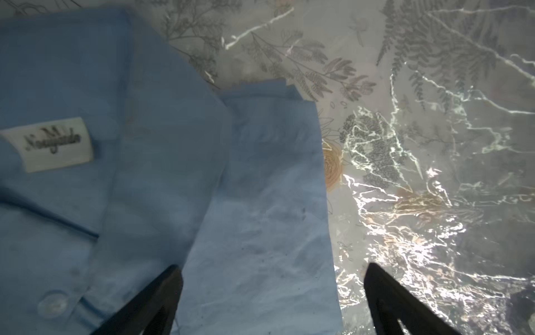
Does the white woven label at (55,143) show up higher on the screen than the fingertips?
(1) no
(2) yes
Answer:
(2)
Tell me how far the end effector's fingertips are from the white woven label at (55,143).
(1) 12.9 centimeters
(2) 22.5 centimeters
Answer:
(1)
